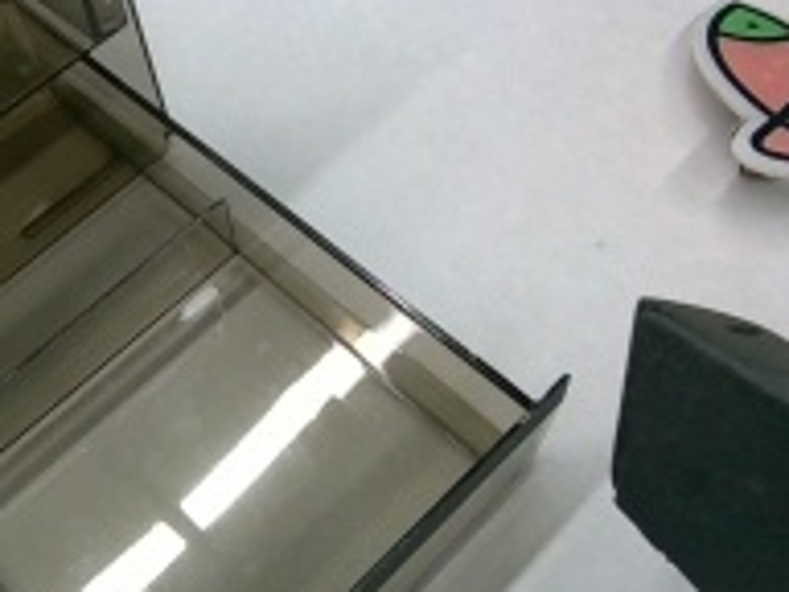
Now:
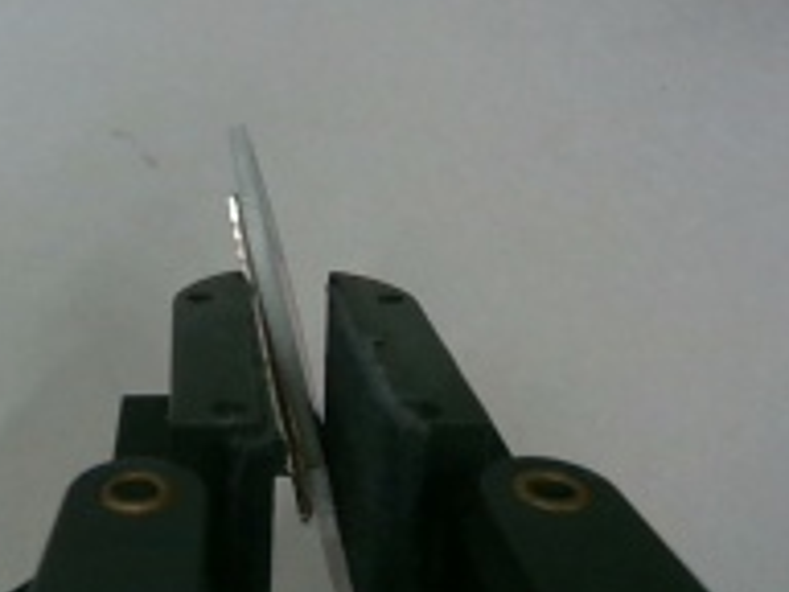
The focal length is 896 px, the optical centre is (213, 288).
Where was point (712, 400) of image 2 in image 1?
out of view
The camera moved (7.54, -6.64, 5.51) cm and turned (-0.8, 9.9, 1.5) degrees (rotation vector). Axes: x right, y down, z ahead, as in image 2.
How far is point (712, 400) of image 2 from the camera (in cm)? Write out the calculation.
Same point in image 1: out of view, so can't triangulate
Depth by eye ≈ 14.2 cm
